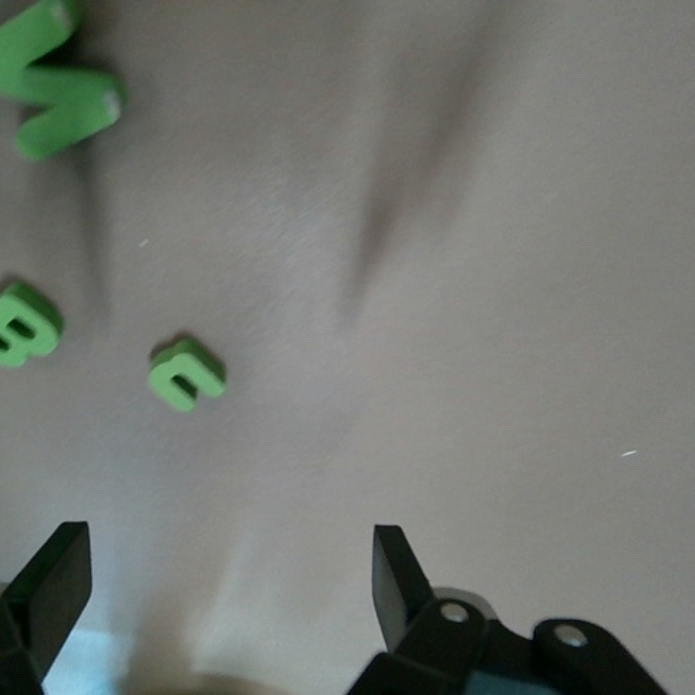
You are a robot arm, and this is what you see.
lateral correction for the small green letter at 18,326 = left
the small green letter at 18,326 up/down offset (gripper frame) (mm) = 69 up
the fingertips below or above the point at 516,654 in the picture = above
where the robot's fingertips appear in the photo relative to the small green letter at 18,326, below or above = below
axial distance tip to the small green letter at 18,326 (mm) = 31
